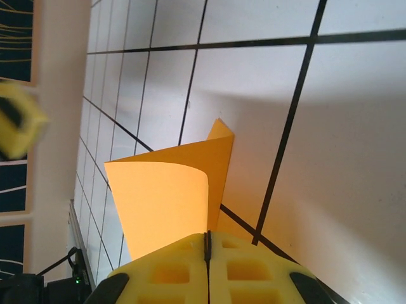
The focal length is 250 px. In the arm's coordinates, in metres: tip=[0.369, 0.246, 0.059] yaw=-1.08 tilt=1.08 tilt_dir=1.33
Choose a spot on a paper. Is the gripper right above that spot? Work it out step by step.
Paper: at (165, 196)
Where the gripper would land: (287, 234)
Error right in the picture ≈ -0.040 m
Error up in the picture ≈ 0.019 m
Picture right, in the arm's axes = (cos(yaw), sin(yaw)) = (cos(-1.08), sin(-1.08)) = (0.471, -0.882)
Picture up, in the arm's axes = (-sin(yaw), cos(yaw)) = (0.882, 0.471)
Move = error right × picture right + error up × picture up = -0.040 × (0.471, -0.882) + 0.019 × (0.882, 0.471) = (-0.002, 0.044) m
Target = tip + move = (0.369, 0.246) + (-0.002, 0.044) = (0.367, 0.290) m
Length of the move = √((-0.002)² + 0.044²) = 0.044 m
Lined up (within 0.02 m)? 0.044 ≥ 0.02, so no
